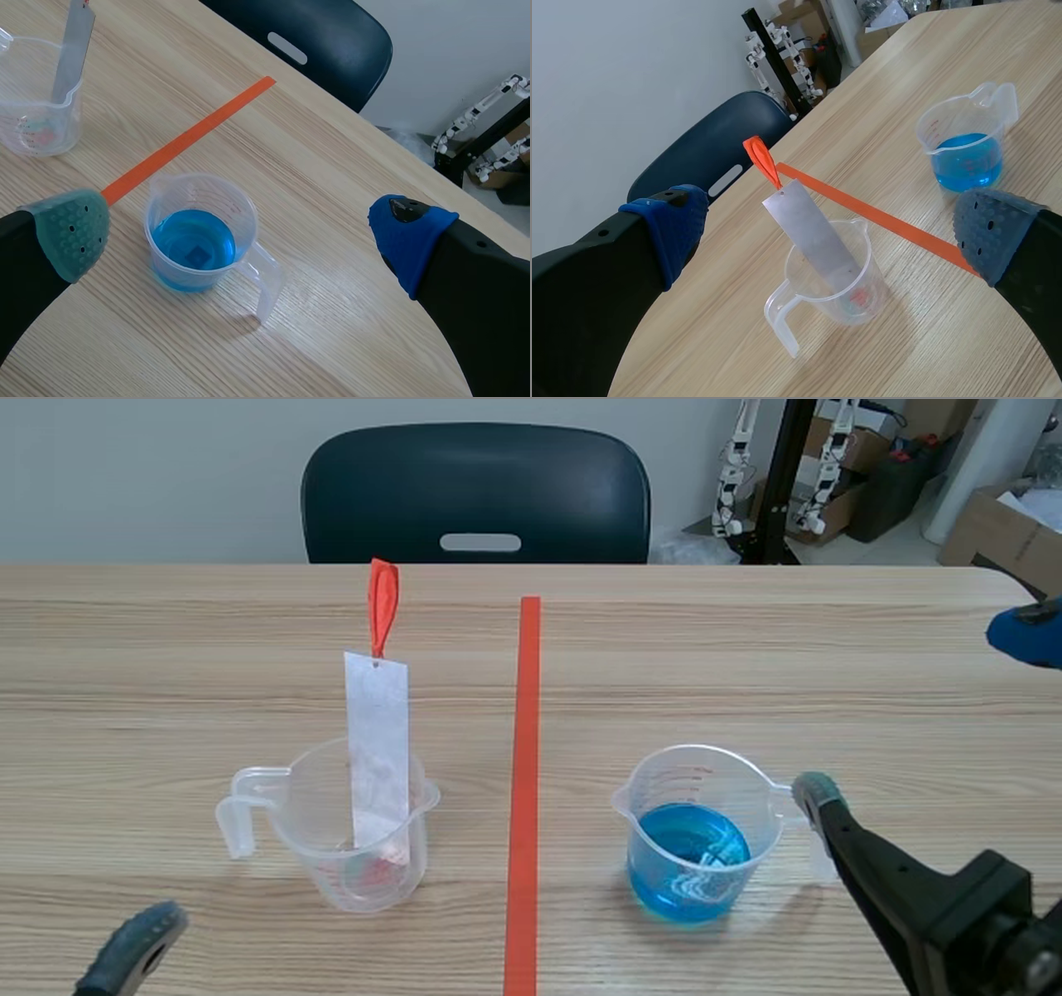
Going by depth from the camera, is the surface at [305, 240] the nearer one relative to the surface at [296, 361]? No.
Please compare the surface at [311, 187] and the surface at [439, 91] and say which is nearer to the camera. surface at [311, 187]
How much depth separates the surface at [451, 308] from the surface at [397, 174]? In inches, please. Round it. 17
Distance of the surface at [451, 128] from the lens? In inches, please. Round it. 61
Distance, the surface at [311, 187] to the surface at [305, 240]? In inches, please. Round it. 3
How far off is the surface at [296, 361] from the surface at [439, 91]? In inches, please. Round it. 59
